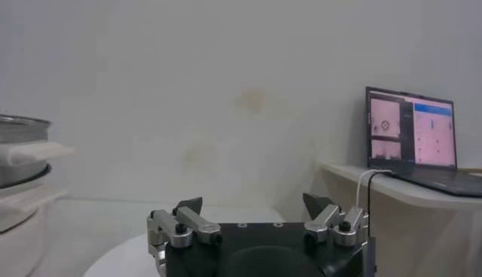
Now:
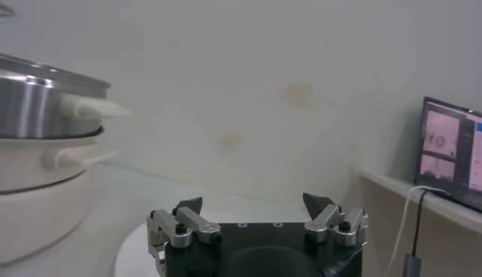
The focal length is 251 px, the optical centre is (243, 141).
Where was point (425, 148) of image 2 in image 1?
[373, 134]
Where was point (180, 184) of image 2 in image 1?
[148, 204]
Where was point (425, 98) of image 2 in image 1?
[367, 88]
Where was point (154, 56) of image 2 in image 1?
[102, 83]
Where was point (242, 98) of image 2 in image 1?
[197, 112]
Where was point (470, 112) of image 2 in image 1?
[407, 95]
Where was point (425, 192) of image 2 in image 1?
[374, 175]
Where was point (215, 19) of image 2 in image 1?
[158, 40]
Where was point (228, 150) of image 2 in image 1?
[191, 163]
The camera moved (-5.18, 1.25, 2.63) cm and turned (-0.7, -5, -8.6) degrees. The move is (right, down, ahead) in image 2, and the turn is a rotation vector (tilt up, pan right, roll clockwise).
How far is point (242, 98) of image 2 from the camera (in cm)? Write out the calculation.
In image 1: (197, 112)
Lens distortion: small
With the camera's turn undone = (197, 112) rotated by (0.7, 5, 8.6) degrees = (224, 104)
Shift in x = 224 - 242 = -18 px
Pixels from centre = 224 - 243 = -19 px
Depth = (focal length × move right - pixels from centre × move ahead) / shift = (251 × (-5.18) - (-19) × 2.63) / (-18) = (-1300.18 - (-49.97)) / (-18) = -1250.21 / (-18) = 69.5 cm
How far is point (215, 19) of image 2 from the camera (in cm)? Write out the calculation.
In image 1: (158, 40)
Lens distortion: small
With the camera's turn undone = (158, 40) rotated by (0.7, 5, 8.6) degrees = (197, 29)
Shift in x = 197 - 215 = -18 px
Pixels from centre = 197 - 243 = -46 px
Depth = (focal length × move right - pixels from centre × move ahead) / shift = (251 × (-5.18) - (-46) × 2.63) / (-18) = (-1300.18 - (-120.98)) / (-18) = -1179.2 / (-18) = 65.5 cm
